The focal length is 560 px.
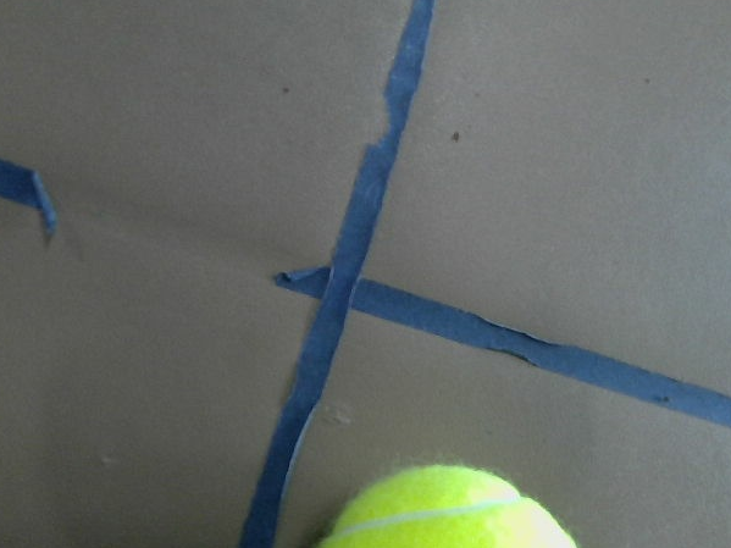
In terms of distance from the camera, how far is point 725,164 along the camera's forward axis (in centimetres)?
19.7

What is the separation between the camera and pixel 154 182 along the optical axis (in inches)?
6.49

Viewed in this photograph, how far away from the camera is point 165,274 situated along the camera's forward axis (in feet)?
0.53

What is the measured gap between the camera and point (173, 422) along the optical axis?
0.522ft

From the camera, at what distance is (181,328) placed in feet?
0.53

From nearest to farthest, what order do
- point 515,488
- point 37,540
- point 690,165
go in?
point 37,540, point 515,488, point 690,165

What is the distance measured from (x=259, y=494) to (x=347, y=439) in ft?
0.10

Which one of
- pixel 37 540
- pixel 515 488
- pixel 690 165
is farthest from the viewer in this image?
pixel 690 165

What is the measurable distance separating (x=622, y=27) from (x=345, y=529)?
7.32 inches

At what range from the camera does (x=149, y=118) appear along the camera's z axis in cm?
16.6

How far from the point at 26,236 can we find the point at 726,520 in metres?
0.23

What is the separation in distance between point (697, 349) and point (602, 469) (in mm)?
53

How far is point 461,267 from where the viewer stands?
17.7 cm

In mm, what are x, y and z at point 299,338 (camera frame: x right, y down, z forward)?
(-19, 19, 167)

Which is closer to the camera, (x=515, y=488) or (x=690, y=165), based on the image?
(x=515, y=488)

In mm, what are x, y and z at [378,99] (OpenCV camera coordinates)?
(4, -55, 178)

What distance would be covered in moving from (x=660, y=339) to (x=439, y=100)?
0.11 metres

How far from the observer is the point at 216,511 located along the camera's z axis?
0.520ft

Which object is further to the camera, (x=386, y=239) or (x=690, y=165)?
(x=690, y=165)

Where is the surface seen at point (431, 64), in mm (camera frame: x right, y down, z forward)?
(21, -68, 182)

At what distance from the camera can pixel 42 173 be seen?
160 mm

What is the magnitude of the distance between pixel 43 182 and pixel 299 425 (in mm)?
100
